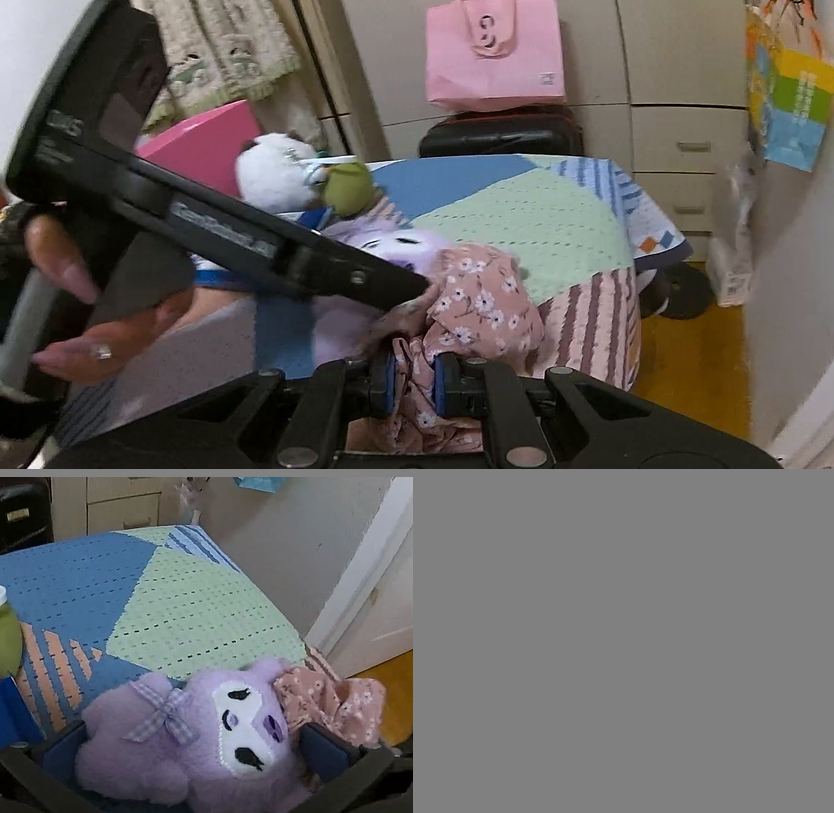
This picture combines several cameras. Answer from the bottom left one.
distance from the spot at (28, 772) to the purple plush toy at pixel (189, 756) is roughly 5.5 cm
Of the patchwork cover at pixel (189, 593) and the pink floral cloth at pixel (337, 697), the more distant from the viewpoint is the patchwork cover.
The depth of the spot at (177, 520) is 99.3 cm.
Looking at the spot at (168, 602) and the purple plush toy at pixel (189, 756), the one further back is the spot at (168, 602).
The range from the camera to the spot at (112, 615) is 20.2 cm.
